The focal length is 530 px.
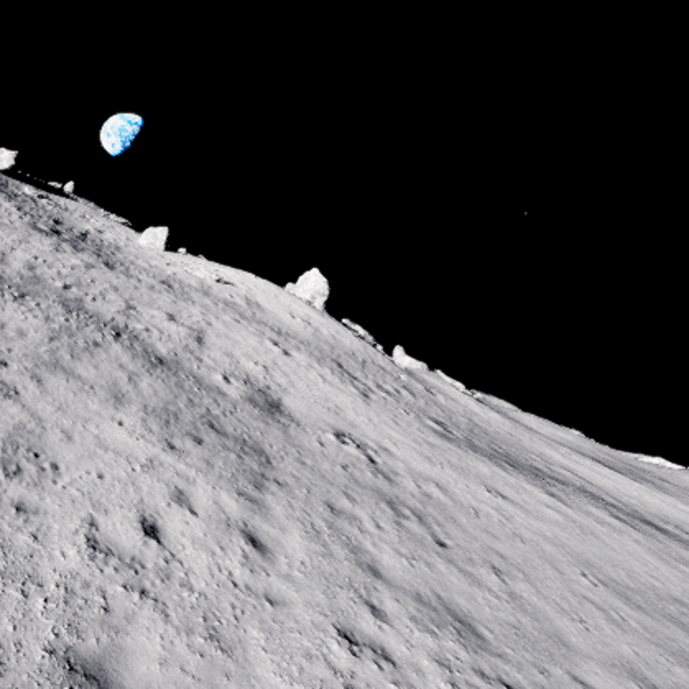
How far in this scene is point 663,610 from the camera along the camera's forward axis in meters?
15.4

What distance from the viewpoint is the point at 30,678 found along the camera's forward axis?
18.0 feet

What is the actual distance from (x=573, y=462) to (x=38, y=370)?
33.2 meters

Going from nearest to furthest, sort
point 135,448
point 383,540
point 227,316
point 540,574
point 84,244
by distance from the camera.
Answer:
1. point 135,448
2. point 383,540
3. point 540,574
4. point 227,316
5. point 84,244

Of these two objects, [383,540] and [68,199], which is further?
[68,199]

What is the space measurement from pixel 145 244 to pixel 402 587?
4350 centimetres

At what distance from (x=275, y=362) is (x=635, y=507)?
20.3 meters

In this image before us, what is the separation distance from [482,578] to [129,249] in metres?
38.1

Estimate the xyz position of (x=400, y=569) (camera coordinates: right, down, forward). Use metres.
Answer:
(1.10, 4.60, 11.20)

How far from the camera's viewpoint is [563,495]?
78.2 ft

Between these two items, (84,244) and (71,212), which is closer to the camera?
(84,244)

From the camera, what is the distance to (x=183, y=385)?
16117mm

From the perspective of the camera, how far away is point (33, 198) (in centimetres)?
4240

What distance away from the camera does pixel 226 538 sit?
953 centimetres

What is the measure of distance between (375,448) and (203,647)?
465 inches

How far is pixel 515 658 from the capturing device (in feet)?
32.8

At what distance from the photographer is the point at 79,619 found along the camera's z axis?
6.49 meters

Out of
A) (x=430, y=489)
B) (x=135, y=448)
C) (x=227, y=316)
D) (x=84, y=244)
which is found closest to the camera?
(x=135, y=448)

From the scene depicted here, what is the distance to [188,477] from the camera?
11.0 m

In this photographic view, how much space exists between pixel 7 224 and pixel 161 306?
11.1m

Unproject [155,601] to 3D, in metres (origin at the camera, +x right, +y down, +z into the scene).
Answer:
(-2.66, 3.56, 7.36)

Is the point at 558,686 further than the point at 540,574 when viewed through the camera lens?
No

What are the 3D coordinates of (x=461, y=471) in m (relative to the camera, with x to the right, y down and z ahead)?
(4.29, 4.69, 20.38)
